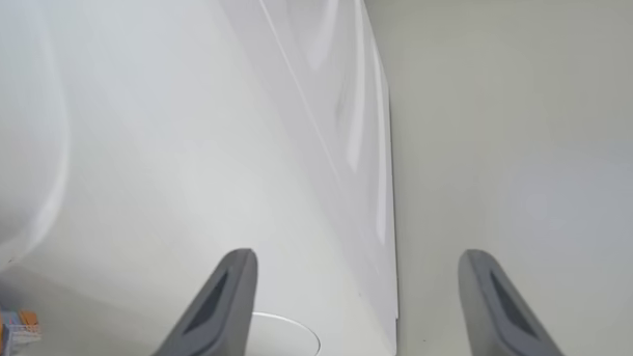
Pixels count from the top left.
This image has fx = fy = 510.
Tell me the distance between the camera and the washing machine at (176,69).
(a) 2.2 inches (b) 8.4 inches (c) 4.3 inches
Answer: (b)
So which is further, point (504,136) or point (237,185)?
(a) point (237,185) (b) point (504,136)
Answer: (b)
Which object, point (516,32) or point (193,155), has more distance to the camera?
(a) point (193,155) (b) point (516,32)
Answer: (b)
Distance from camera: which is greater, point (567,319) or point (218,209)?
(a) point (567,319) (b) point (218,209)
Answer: (a)
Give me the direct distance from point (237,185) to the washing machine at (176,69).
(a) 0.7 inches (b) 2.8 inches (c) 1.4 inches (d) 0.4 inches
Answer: (b)
